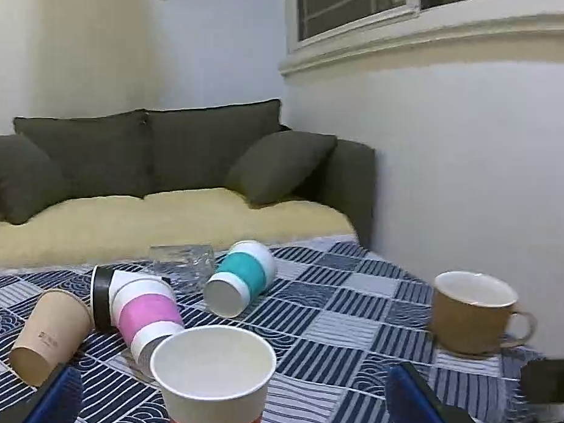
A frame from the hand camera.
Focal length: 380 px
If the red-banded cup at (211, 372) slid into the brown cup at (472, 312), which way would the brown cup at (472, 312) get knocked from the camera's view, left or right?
right

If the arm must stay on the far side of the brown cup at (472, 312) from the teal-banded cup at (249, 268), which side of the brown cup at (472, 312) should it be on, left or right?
right

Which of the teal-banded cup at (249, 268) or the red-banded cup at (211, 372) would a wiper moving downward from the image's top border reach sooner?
the teal-banded cup

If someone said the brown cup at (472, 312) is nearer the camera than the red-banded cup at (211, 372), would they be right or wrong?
wrong

